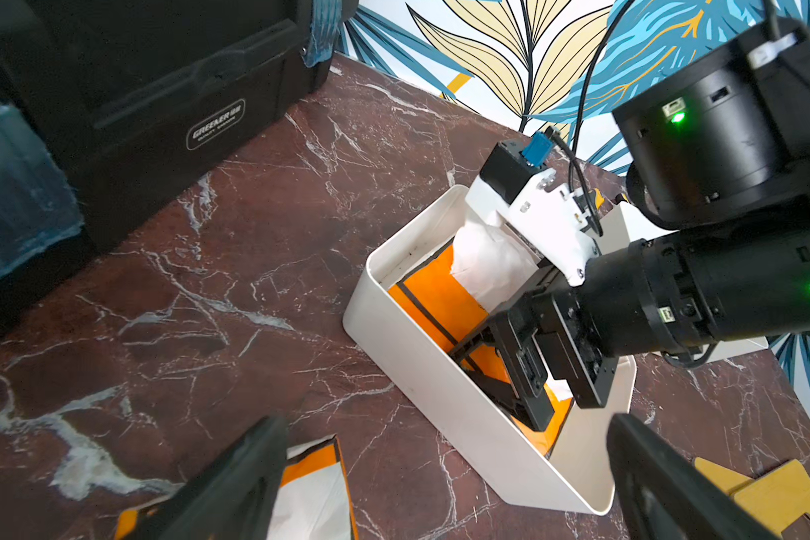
Estimate how much forward motion is left before the fingertips come level with the loose sheet at [485, 260]. No need to be exact. Write numbers in words.
Answer: Seventeen centimetres.
Is my end effector aligned on the loose sheet at [485, 260] inside 4 centimetres?
Answer: No.
Left/right offset of the orange pack at [434, 292] with respect to the end effector? No need to be exact. Write numbers in words.
Answer: Left: one centimetre.
What forward advance puts the fingertips level with the orange pack at [434, 292]? No need to be exact. Write numbers in words.
Answer: Sixteen centimetres.
